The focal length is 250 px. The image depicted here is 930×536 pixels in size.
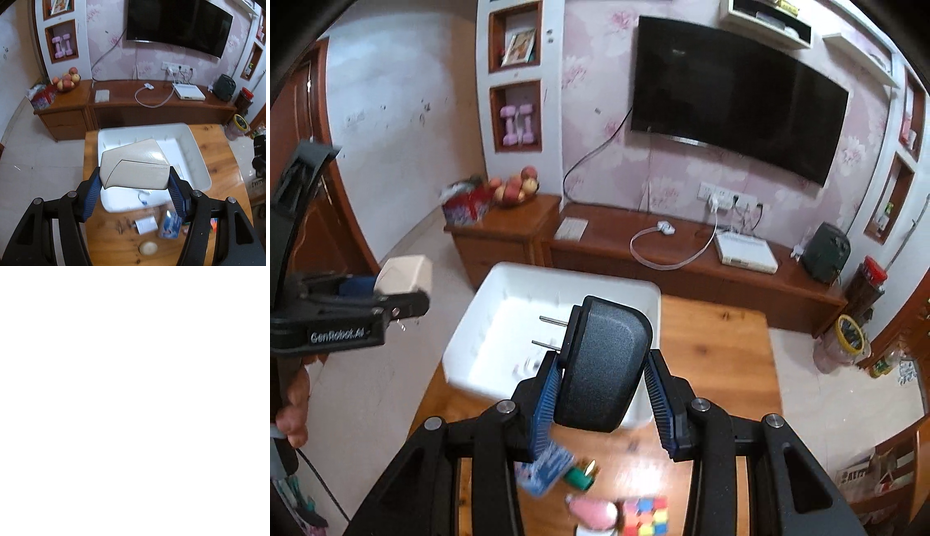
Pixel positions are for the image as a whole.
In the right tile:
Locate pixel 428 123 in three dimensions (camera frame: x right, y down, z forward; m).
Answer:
(-1.500, -1.438, 1.427)

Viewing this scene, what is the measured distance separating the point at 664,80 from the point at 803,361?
159.3 centimetres

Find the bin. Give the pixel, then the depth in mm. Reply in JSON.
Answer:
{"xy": [641, 297], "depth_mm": 444}

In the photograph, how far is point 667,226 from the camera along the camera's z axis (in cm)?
121.2

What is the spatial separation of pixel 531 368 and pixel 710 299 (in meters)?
1.019

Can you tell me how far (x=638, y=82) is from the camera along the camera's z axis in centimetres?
80.2

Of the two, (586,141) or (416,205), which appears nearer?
(586,141)

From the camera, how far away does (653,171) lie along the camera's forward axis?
1.152 metres

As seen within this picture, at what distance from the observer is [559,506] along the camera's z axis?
9.79 inches

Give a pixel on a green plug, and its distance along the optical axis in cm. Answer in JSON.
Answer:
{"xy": [582, 478], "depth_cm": 25.5}

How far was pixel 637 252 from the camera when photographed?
3.544 ft

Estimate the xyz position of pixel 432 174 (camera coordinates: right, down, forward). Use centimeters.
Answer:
(-153.6, -105.0, 172.8)

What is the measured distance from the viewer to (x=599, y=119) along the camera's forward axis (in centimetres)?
101.2

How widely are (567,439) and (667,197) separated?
1.223 meters

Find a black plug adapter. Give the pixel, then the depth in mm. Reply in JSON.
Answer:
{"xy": [604, 367], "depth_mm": 98}

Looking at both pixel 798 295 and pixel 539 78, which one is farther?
pixel 798 295

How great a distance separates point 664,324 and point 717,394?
16.9 centimetres

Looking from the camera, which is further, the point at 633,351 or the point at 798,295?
the point at 798,295

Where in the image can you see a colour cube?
[648, 516]

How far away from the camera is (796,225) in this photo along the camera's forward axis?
1.129 metres

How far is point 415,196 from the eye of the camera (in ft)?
5.284
